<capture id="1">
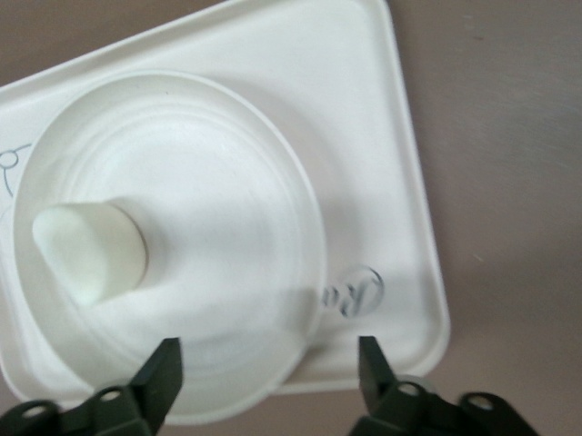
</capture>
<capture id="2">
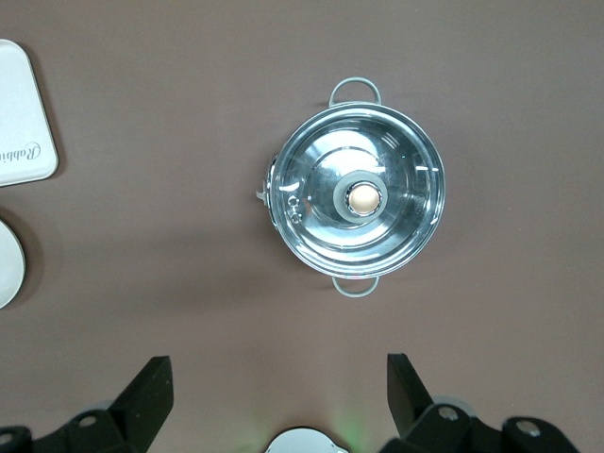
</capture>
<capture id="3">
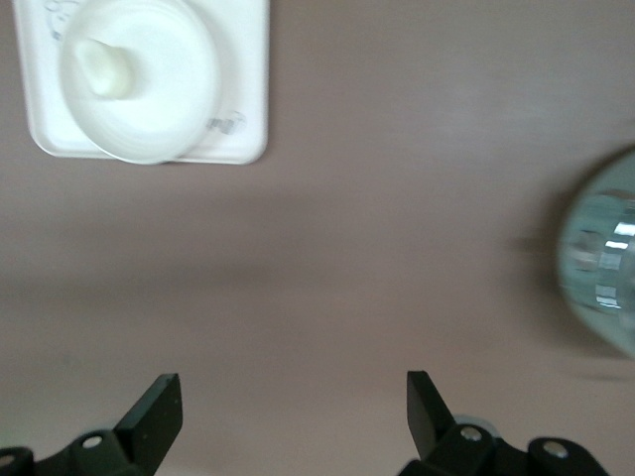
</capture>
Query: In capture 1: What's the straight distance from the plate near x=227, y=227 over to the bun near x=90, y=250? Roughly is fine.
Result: around 8 centimetres
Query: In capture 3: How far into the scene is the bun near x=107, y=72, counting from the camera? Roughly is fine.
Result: around 44 centimetres
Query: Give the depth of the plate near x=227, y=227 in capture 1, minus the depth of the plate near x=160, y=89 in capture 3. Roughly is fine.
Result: -25 centimetres
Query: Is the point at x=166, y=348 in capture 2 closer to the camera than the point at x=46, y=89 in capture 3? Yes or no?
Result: no
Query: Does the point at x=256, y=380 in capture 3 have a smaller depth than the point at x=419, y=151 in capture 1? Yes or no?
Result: no
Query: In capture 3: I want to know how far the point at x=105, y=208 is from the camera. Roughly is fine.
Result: around 51 centimetres
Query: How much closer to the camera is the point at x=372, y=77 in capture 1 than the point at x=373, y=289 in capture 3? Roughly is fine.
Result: 31 centimetres
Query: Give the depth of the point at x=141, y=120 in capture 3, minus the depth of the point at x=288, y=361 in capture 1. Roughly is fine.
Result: 27 centimetres
